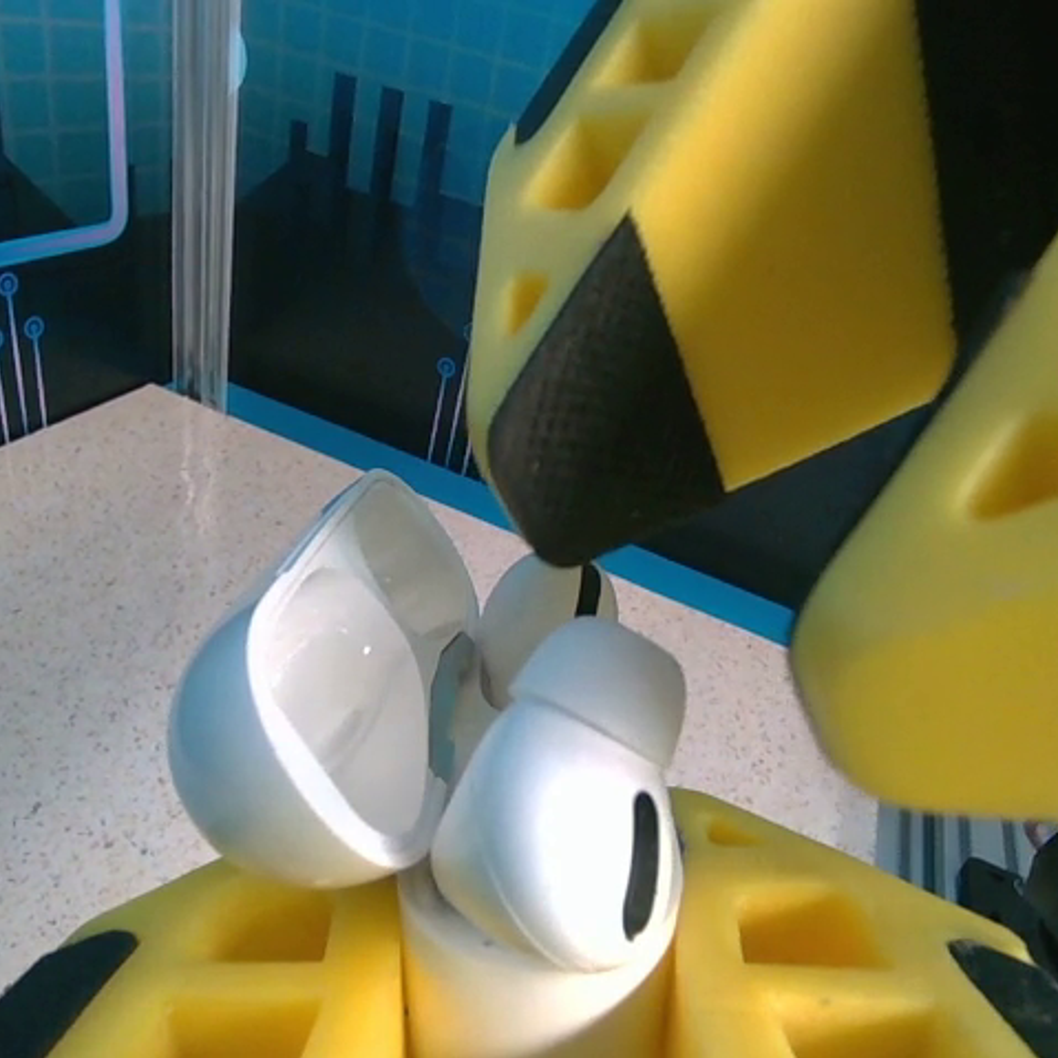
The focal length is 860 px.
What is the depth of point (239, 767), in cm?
6.2
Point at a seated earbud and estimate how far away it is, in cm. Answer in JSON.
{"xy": [557, 855], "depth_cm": 6.1}
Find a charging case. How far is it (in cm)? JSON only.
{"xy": [316, 701], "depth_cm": 7.0}
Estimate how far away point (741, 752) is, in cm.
57.0
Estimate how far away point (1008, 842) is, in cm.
55.5
